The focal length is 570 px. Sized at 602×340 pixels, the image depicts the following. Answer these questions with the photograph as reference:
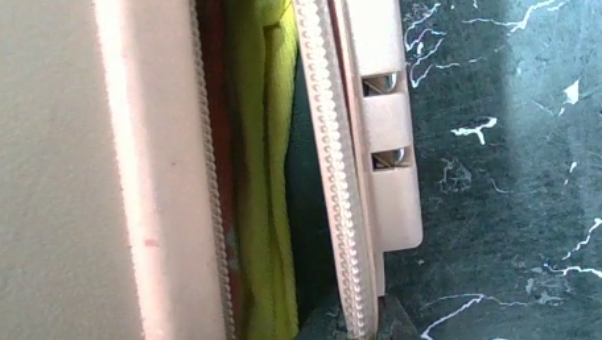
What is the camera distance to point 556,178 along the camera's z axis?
0.191 meters

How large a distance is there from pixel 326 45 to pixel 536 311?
14.5cm

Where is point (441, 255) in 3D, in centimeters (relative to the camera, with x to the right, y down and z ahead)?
(5.4, 3.2, 21.1)

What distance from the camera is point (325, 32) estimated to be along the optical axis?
0.345 ft

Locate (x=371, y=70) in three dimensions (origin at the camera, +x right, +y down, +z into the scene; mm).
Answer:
(14, -19, 114)

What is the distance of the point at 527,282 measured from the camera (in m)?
0.199

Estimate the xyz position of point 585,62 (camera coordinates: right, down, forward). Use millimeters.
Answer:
(94, -36, 183)

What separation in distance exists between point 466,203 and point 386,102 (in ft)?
0.331

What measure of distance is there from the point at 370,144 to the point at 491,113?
0.096 m

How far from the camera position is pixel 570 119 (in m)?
0.187

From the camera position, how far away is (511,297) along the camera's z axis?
0.202 meters

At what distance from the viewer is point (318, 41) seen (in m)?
0.105

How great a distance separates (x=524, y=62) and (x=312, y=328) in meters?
0.129

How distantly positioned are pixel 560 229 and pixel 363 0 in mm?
125

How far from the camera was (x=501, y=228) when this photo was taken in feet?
0.659

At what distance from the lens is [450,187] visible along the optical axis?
0.206 m

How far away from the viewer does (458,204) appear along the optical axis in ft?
0.676

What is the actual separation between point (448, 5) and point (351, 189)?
4.52 inches
